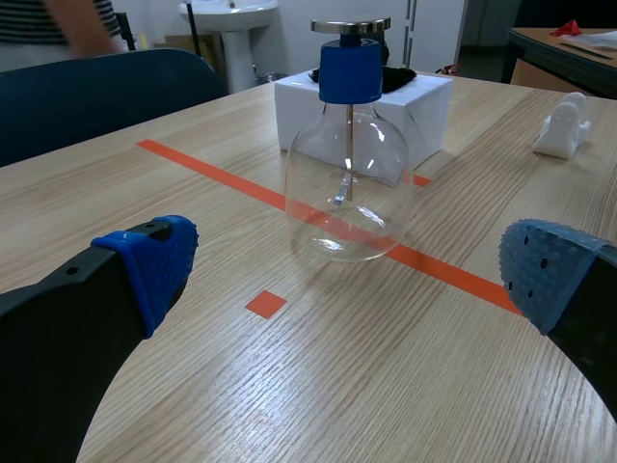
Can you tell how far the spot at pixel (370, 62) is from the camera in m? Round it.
0.24 m
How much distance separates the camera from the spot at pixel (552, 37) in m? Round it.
1.21 m
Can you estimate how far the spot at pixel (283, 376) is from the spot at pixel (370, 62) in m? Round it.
0.20 m
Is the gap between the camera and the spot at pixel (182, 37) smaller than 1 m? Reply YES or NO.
NO
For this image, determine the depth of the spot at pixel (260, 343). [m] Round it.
0.23 m
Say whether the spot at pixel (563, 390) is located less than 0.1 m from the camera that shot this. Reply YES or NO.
NO
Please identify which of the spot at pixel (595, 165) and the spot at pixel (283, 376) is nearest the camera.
the spot at pixel (283, 376)
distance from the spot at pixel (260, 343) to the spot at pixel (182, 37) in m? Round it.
2.49 m
